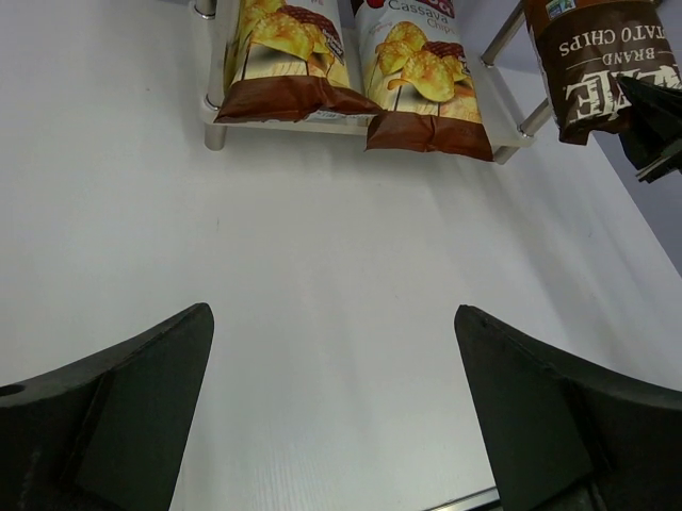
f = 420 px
I need the distance between the fingertips and the bag at pixel <416, 73>. [centimeters] Reply in plain English. The distance from the fingertips to the bag at pixel <416, 73> is 42.1 cm.
